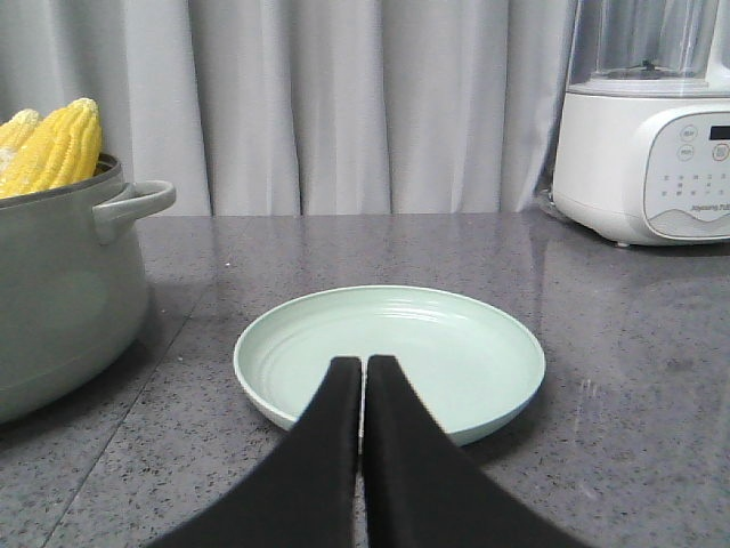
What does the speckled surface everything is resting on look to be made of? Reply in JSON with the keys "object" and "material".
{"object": "countertop", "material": "stone, possibly granite"}
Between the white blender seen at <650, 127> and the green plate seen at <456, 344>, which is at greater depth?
white blender
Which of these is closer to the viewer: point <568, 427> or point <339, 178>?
point <568, 427>
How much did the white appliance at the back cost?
The photo doesn't show what it cost, so I can't tell.
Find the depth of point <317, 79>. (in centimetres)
75.2
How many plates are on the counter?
Just one plate
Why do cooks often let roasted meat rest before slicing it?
Resting helps the meat hold on to its juices when it's cut.
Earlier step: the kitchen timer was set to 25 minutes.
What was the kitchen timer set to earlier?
25 minutes
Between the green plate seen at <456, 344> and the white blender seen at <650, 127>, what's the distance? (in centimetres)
33.5
